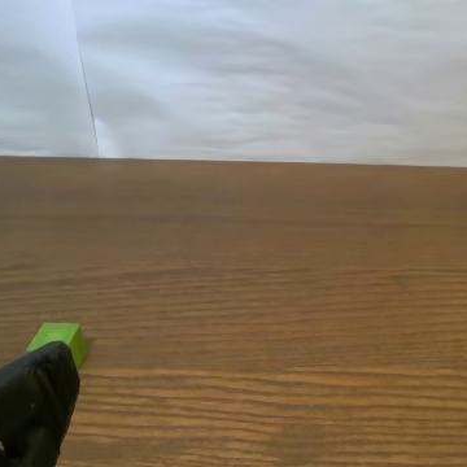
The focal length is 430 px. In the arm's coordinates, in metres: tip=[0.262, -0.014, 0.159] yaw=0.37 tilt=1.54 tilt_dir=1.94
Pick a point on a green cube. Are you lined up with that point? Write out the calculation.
Green cube: at (55, 331)
Going straight down, the gripper lands: below the image
Gap right in the image ≈ -0.161 m
Gap up in the image ≈ 0.155 m
Image right, in the arm's axes = (cos(yaw), sin(yaw)) = (cos(0.37), sin(0.37)) = (0.932, 0.362)
Image up, in the arm's axes = (-sin(yaw), cos(yaw)) = (-0.362, 0.932)
Move = gap right × image right + gap up × image up = -0.161 × (0.932, 0.362) + 0.155 × (-0.362, 0.932) = (-0.206, 0.086) m
Target = tip + move = (0.262, -0.014) + (-0.206, 0.086) = (0.056, 0.072) m
Distance to move = √((-0.206)² + 0.086²) = 0.223 m
Lined up (within 0.02 m)? 0.223 ≥ 0.02, so no
